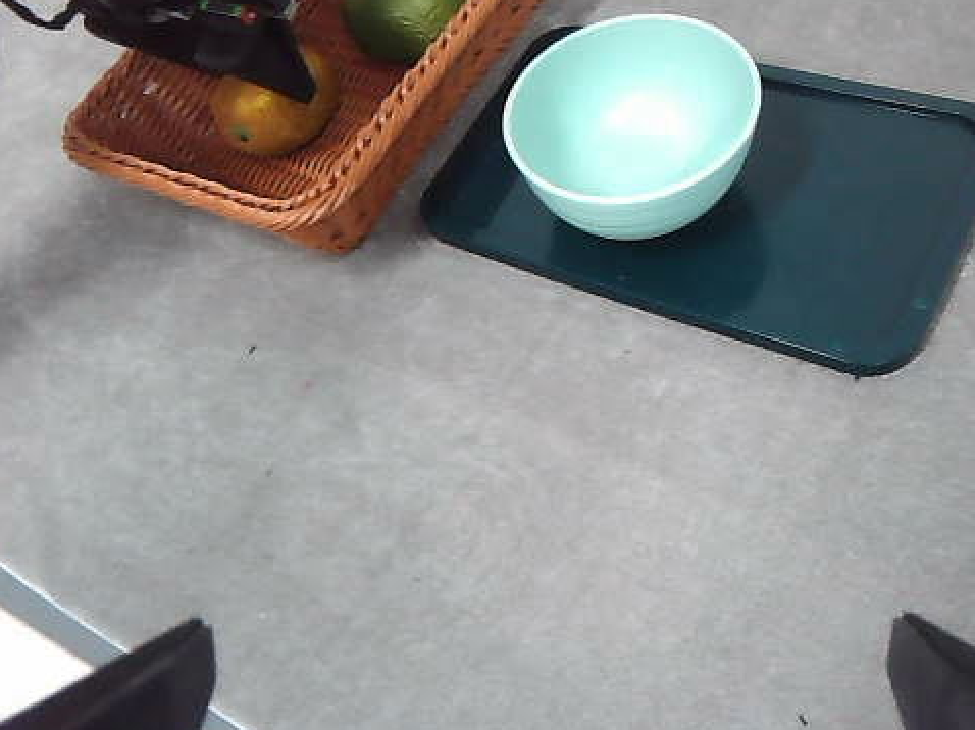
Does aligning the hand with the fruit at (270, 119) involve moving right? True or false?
False.
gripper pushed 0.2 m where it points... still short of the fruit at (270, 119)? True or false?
True.
